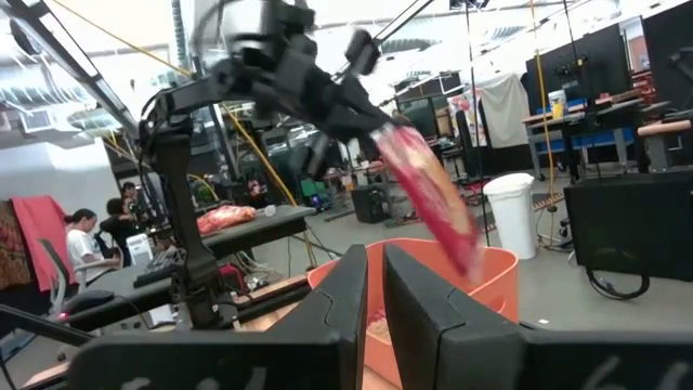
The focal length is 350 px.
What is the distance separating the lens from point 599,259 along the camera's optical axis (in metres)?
2.00

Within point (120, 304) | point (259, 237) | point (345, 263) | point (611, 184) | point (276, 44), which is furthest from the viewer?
point (611, 184)

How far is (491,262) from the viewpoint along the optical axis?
0.44 metres

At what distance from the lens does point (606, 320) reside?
1630mm

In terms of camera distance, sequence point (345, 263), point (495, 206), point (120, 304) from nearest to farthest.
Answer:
point (345, 263) < point (120, 304) < point (495, 206)

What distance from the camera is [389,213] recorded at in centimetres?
461.4

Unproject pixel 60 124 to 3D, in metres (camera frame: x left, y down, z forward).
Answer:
(3.568, -0.910, 4.367)

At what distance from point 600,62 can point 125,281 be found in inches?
108.47

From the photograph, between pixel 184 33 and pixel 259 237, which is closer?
pixel 259 237

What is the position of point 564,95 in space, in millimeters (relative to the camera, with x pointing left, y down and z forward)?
(-1476, -673, 2331)

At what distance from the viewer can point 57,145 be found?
4440 mm

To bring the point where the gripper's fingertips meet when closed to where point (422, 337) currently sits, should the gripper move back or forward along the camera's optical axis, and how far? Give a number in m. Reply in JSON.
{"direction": "back", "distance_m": 0.037}

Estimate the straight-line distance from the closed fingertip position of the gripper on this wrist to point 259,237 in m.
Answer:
1.02

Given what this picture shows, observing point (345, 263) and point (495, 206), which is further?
point (495, 206)

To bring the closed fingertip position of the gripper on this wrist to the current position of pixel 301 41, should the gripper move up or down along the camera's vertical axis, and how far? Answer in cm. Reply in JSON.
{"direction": "up", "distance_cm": 20.6}

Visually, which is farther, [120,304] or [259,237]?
[259,237]

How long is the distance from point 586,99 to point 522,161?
5.196 ft

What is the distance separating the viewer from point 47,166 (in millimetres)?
4390

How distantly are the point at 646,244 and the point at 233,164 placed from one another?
2.07 m

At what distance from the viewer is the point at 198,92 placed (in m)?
0.55

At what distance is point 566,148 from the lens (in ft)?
8.57

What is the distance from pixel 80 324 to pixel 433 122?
13.629ft

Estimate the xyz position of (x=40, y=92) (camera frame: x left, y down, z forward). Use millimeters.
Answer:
(3560, -1218, 4079)

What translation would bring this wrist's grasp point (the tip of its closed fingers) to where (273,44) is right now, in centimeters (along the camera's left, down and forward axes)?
(9.7, -20.3, 31.8)

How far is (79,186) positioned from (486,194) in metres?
4.93

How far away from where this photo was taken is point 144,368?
35 mm

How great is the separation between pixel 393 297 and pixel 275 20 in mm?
414
